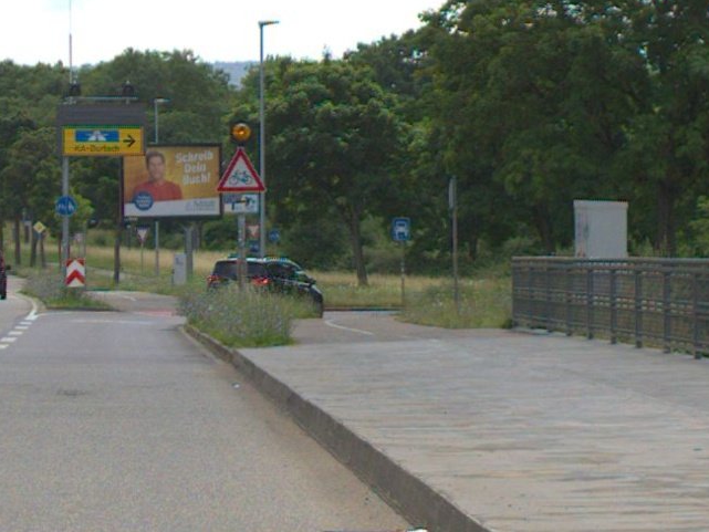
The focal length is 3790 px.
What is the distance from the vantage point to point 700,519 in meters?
17.0

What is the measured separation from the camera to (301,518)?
787 inches

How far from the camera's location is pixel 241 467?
24.3 metres

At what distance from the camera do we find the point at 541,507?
18059 millimetres

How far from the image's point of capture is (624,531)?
54.0 feet

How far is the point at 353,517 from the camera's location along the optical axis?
801 inches
